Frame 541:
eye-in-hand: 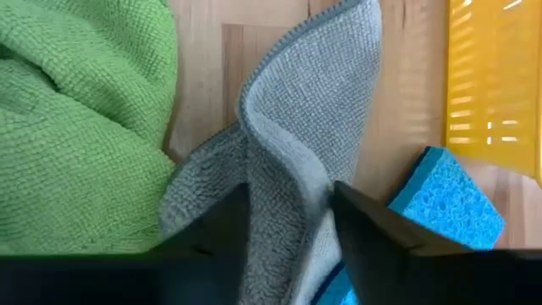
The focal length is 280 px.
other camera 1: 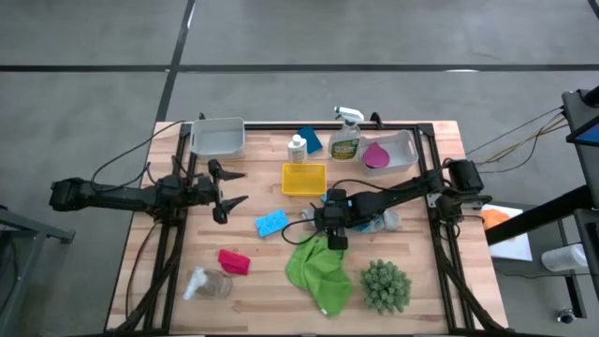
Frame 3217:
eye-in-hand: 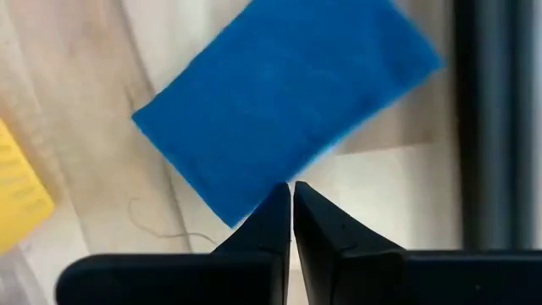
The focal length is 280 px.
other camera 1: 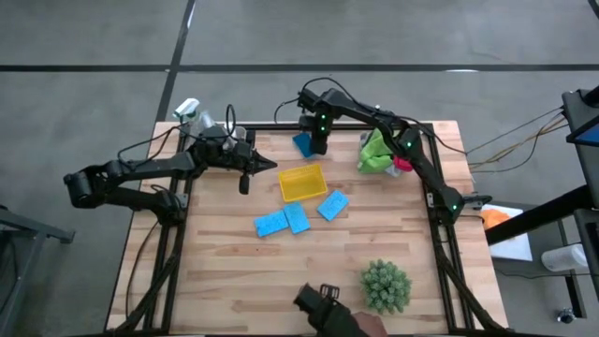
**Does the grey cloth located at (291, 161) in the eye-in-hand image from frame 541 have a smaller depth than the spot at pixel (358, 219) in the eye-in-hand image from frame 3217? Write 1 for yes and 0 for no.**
1

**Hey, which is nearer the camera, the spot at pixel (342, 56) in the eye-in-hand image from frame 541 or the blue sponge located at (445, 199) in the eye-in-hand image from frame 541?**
the spot at pixel (342, 56) in the eye-in-hand image from frame 541

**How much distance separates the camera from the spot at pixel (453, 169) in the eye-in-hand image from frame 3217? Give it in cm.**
12.5 cm

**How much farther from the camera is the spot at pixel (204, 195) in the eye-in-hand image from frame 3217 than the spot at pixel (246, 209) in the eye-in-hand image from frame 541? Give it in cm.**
3.9 cm

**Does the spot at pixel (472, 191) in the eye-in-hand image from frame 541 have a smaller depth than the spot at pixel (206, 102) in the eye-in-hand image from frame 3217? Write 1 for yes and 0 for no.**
0

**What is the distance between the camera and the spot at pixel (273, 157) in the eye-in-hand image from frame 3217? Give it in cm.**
12.4 cm

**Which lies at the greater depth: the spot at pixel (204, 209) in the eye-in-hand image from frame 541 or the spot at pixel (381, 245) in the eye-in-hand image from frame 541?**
the spot at pixel (204, 209) in the eye-in-hand image from frame 541

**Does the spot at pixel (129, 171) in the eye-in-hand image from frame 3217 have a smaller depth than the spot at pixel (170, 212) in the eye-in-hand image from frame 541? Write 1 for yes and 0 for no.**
0

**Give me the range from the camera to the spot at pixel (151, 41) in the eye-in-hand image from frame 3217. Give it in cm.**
12.4 cm

